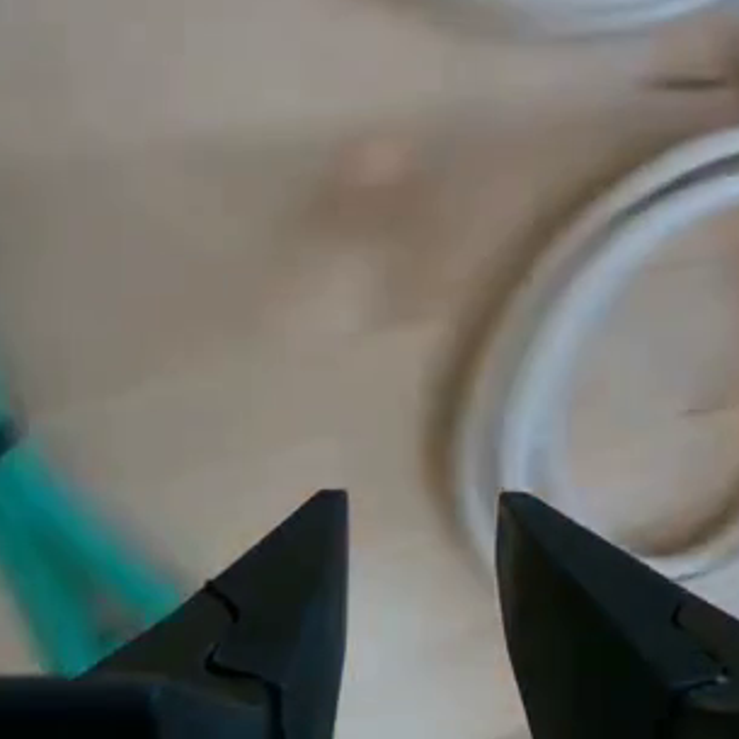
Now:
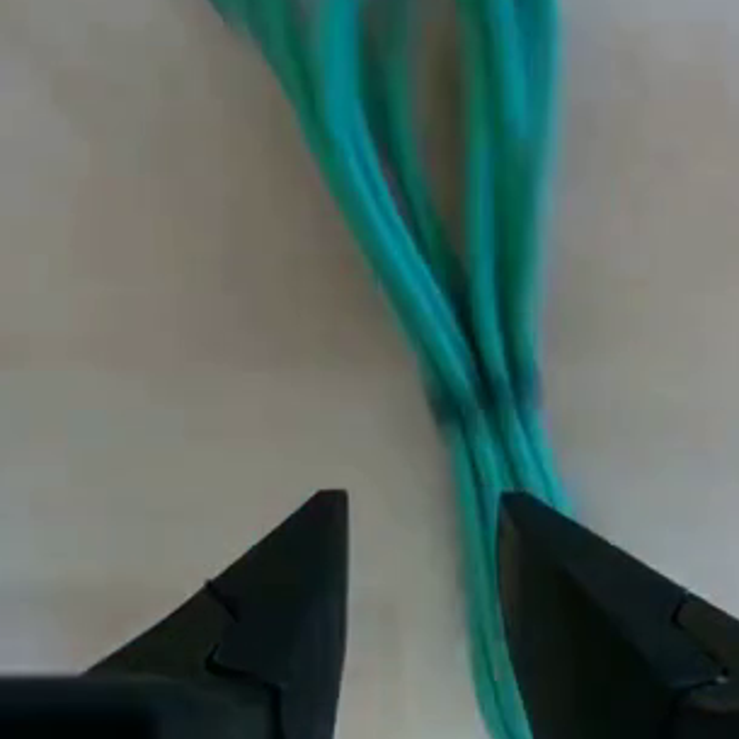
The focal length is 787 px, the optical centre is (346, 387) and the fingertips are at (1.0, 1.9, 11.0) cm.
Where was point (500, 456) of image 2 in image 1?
[9, 492]
